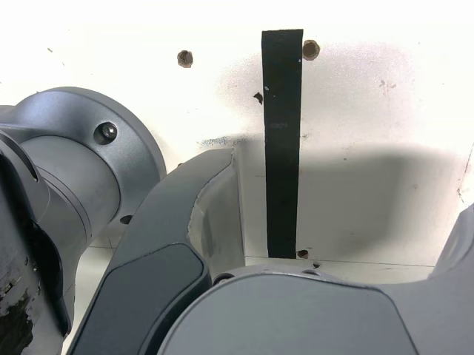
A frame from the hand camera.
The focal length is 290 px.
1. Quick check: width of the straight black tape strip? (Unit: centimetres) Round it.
2
